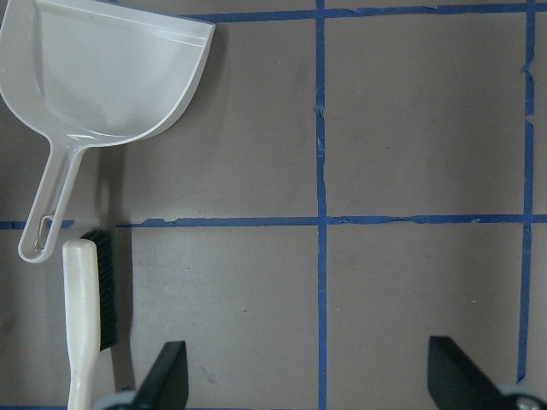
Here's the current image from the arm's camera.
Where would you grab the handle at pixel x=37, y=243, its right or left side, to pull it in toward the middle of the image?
Right

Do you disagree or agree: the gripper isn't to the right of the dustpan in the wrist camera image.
Disagree

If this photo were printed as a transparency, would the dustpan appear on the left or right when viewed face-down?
Right

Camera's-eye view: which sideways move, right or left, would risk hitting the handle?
Left

